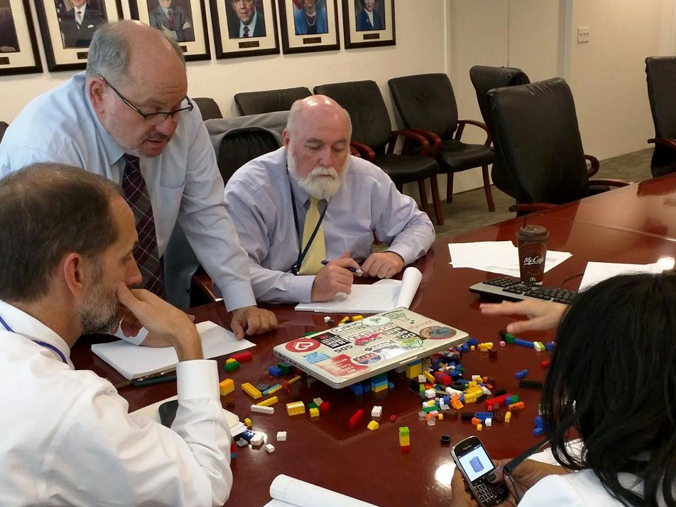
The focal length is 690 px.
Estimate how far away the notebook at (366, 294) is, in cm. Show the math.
Edge pixels: (296, 310), (420, 271)
Actual size ≈ 35.3 cm
Apparent size = √((420 − 296)² + (310 − 271)²) = 130 px
Depth = focal length × actual size / apparent size = 690 × 35.3 / 130 = 187.4 cm
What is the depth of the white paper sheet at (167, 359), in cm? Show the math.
Edge pixels: (90, 348), (254, 344)
Actual size ≈ 36.7 cm
Apparent size = √((254 − 90)² + (348 − 344)²) = 164 px
Depth = focal length × actual size / apparent size = 690 × 36.7 / 164 = 154.4 cm
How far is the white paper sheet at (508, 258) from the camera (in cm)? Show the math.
Edge pixels: (447, 245), (562, 262)
Actual size ≈ 36.8 cm
Apparent size = √((562 − 447)² + (262 − 245)²) = 116 px
Depth = focal length × actual size / apparent size = 690 × 36.8 / 116 = 218.9 cm
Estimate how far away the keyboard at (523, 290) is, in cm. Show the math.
Edge pixels: (469, 287), (576, 293)
Actual size ≈ 28.4 cm
Apparent size = √((576 − 469)² + (293 − 287)²) = 107 px
Depth = focal length × actual size / apparent size = 690 × 28.4 / 107 = 183.1 cm
